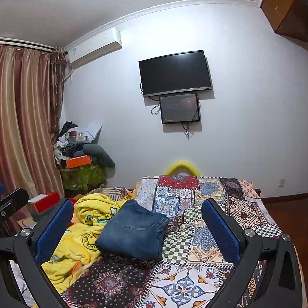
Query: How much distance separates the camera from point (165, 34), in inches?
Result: 52.6
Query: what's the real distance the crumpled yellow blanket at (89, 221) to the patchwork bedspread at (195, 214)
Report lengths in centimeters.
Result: 48.0
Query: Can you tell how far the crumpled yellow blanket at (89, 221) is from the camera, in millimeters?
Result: 604
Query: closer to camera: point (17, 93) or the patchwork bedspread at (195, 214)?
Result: patchwork bedspread at (195, 214)
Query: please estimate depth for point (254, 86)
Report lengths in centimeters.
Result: 121.3
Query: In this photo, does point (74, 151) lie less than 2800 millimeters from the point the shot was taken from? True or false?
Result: True
